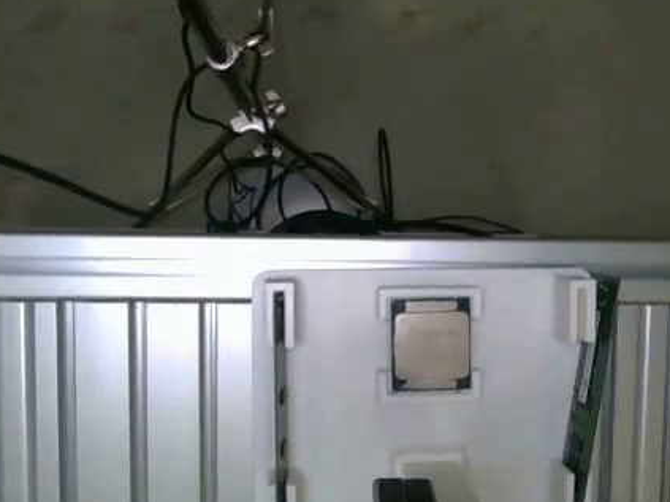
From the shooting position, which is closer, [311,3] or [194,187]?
[194,187]

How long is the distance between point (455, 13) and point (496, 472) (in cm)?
107.3

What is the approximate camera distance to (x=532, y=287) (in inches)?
14.14

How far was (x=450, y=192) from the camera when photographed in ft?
4.032

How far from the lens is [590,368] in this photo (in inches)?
13.56

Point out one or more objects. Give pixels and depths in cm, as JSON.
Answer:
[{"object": "ram", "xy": [585, 388], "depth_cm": 34.6}, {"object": "dark thin strip", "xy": [281, 401], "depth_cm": 34.1}, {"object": "square silver processor", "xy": [431, 346], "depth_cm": 34.4}, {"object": "white holder", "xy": [518, 417], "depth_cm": 36.0}]

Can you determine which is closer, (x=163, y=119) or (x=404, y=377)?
(x=404, y=377)

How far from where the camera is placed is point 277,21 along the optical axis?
47.95 inches

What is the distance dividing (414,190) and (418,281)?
88.7 centimetres

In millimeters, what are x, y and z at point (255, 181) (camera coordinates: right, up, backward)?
(-142, 126, -1138)

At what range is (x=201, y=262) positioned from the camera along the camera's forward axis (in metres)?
0.359

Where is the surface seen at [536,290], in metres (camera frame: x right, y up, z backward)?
(0.117, -0.023, -0.359)

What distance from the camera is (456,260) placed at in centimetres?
36.3

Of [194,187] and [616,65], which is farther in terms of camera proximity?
[616,65]

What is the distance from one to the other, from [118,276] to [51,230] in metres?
0.050

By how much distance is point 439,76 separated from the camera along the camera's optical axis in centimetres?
123.2

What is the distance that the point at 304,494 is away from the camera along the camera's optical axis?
0.356 meters

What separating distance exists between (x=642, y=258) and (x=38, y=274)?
352 millimetres
